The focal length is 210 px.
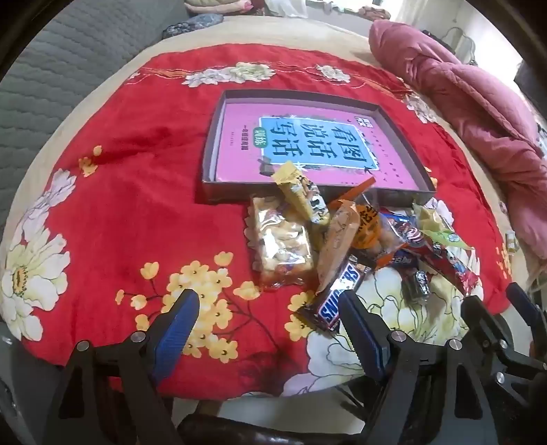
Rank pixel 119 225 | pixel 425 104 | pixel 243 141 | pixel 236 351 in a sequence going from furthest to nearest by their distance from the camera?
pixel 425 104, pixel 243 141, pixel 119 225, pixel 236 351

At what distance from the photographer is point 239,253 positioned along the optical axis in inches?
7.82

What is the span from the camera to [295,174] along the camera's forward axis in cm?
19.3

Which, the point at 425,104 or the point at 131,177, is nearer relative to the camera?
the point at 131,177

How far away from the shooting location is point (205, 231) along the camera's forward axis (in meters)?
0.20

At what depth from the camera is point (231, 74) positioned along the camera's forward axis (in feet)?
1.31

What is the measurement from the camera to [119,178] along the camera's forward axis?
0.753 feet

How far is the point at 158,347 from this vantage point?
6.2cm

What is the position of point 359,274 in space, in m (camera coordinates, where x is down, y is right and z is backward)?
(0.047, 0.079, -0.183)

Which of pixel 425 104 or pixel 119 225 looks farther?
pixel 425 104

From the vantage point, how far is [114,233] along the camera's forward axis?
0.622 feet

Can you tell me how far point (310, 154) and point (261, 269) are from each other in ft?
0.58

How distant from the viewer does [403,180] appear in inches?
10.84

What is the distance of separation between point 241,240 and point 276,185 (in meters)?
0.06

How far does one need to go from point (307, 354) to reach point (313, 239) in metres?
0.10

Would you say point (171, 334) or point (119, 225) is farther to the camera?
point (119, 225)

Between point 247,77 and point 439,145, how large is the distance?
473 millimetres

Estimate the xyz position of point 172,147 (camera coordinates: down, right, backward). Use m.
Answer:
(-0.109, -0.143, -0.268)

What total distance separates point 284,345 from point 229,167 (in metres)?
0.20

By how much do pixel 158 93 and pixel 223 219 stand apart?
0.36 meters

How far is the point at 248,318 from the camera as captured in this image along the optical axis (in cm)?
16.2

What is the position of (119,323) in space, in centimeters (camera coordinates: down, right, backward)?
(9.0, -14.1, -14.2)

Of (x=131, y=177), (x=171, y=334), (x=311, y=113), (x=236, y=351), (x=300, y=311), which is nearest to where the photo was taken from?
(x=171, y=334)
